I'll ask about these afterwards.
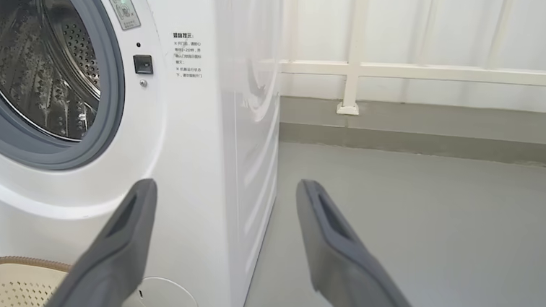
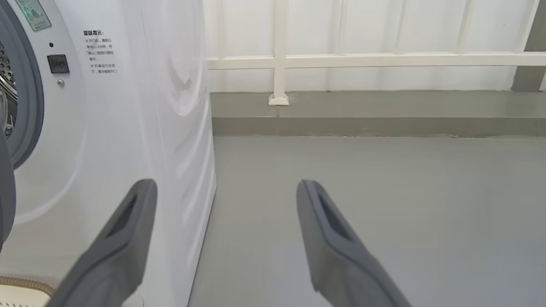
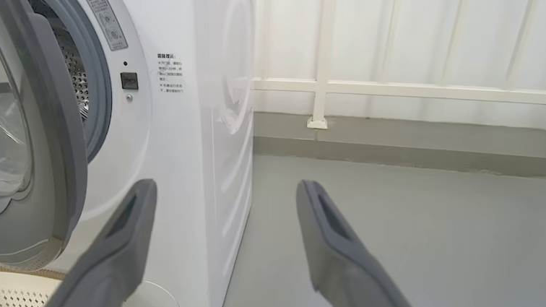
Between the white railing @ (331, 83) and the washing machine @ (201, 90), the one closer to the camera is the washing machine.
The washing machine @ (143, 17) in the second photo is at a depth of 35.4 centimetres.
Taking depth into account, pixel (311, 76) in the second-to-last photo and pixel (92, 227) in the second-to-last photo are 96.0 centimetres apart.
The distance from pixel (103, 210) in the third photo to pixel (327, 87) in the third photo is 82.8 centimetres.
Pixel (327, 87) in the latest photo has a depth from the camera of 114.1 centimetres.
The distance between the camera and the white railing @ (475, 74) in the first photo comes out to 105.5 centimetres.
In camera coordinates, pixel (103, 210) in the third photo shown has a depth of 48.4 centimetres.
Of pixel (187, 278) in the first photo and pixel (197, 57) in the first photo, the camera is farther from pixel (187, 278) in the first photo.
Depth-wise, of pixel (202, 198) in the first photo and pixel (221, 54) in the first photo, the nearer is pixel (221, 54) in the first photo.
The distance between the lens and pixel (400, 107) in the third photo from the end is 122.9 centimetres.
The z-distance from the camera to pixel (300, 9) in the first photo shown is 104.8 centimetres.
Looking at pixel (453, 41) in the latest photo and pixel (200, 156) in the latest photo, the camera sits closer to pixel (200, 156) in the latest photo.
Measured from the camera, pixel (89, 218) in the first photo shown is 46.9 centimetres away.
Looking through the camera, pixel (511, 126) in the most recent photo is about 129.2 centimetres away.
